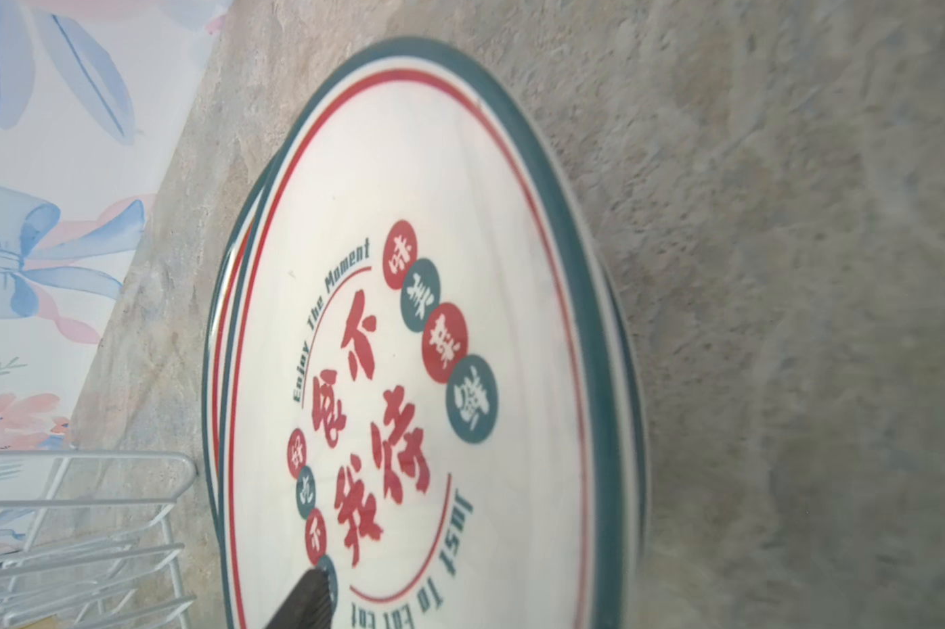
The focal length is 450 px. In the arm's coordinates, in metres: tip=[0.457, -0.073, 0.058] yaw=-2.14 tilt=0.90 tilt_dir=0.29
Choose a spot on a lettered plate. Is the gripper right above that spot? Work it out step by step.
Lettered plate: pixel (430, 458)
Where the gripper would land: (482, 564)
Error right in the image ≈ -0.020 m
Error up in the image ≈ 0.020 m
Image right, in the arm's axes = (cos(yaw), sin(yaw)) = (cos(-2.14), sin(-2.14)) = (-0.539, -0.842)
Image up, in the arm's axes = (-sin(yaw), cos(yaw)) = (0.842, -0.539)
Move = error right × image right + error up × image up = -0.020 × (-0.539, -0.842) + 0.020 × (0.842, -0.539) = (0.028, 0.006) m
New position = tip + move = (0.457, -0.073) + (0.028, 0.006) = (0.485, -0.067) m
Length of the move = √(0.028² + 0.006²) = 0.029 m
Lined up (within 0.02 m)? 0.029 ≥ 0.02, so no
